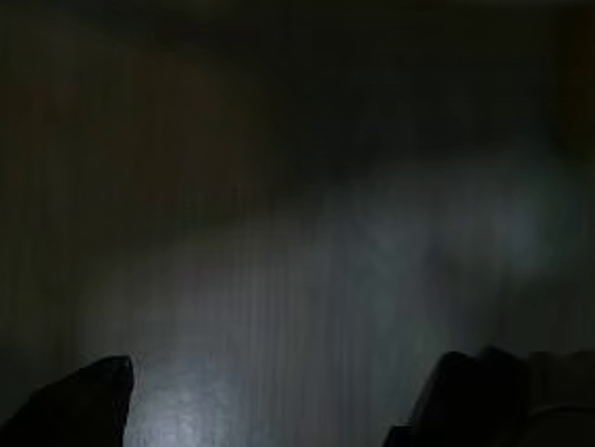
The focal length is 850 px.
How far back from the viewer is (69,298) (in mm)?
516

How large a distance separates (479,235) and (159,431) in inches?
8.83

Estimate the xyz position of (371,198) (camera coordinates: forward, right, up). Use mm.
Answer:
(509, 45, 15)

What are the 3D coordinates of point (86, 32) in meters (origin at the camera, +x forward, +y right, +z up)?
(0.541, -0.133, 0.120)

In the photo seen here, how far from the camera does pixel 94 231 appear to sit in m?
0.521

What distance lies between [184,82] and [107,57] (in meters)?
0.052

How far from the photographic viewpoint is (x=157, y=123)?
1.732 ft

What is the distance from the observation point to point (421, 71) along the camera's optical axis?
1.692 ft

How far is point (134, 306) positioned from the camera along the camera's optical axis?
51.4 centimetres

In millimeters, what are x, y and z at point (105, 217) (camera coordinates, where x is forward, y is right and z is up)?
(522, -118, 3)

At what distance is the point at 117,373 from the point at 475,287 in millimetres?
406

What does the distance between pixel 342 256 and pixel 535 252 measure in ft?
0.373

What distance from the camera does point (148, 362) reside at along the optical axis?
1.670ft

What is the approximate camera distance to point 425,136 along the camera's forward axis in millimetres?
510

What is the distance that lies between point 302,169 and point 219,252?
0.072 m

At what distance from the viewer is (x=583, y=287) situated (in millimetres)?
486

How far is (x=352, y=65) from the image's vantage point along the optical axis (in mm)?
521

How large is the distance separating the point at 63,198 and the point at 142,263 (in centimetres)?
6.4
